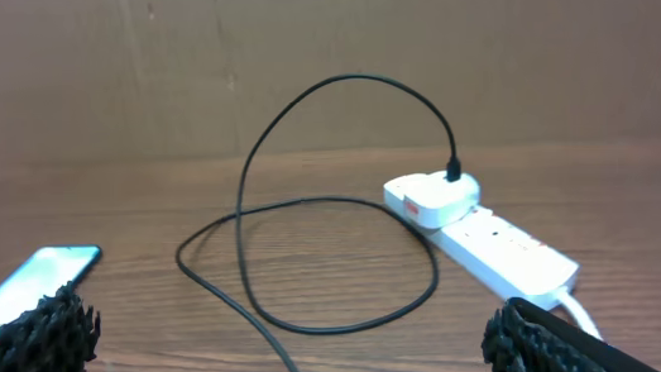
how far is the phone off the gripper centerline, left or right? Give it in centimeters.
left: 25.3 cm
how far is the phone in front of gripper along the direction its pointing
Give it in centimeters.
roughly 26.8 cm
